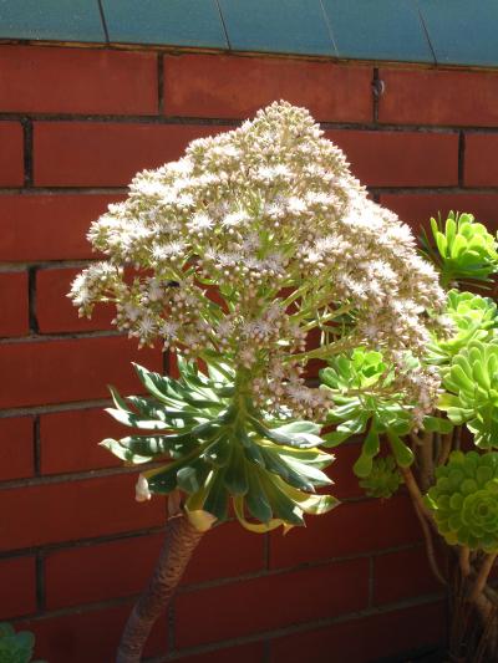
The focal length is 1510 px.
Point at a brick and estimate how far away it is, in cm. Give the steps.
Pixel: (264, 87)
Edge pixels: (164, 82), (371, 92)
Span in the image = √((371 - 164)² + (92 - 82)²) = 207 px
Real span ≈ 24.2 cm
Distance from the camera = focal length · real span / span in the image = 1510 · 24.2 / 207 = 176.5 cm
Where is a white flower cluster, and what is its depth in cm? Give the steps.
Pixel: (260, 259)
Edge pixels: (92, 229), (436, 285)
Span in the image = √((436 - 92)² + (285 - 229)²) = 349 px
Real span ≈ 31.5 cm
Distance from the camera = focal length · real span / span in the image = 1510 · 31.5 / 349 = 136.3 cm
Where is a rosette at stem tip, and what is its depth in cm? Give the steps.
Pixel: (220, 449)
Edge pixels: (113, 399), (335, 504)
Span in the image = √((335 - 113)² + (504 - 399)²) = 246 px
Real span ≈ 23.4 cm
Distance from the camera = focal length · real span / span in the image = 1510 · 23.4 / 246 = 143.6 cm
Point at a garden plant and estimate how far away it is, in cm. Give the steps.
Pixel: (255, 331)
Edge pixels: (136, 659), (290, 107)
Span in the image = √((290 - 136)² + (659 - 107)²) = 573 px
Real span ≈ 53.1 cm
Distance from the camera = focal length · real span / span in the image = 1510 · 53.1 / 573 = 139.9 cm
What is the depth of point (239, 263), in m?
1.32
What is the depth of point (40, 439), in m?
1.70
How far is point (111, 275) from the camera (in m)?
1.38
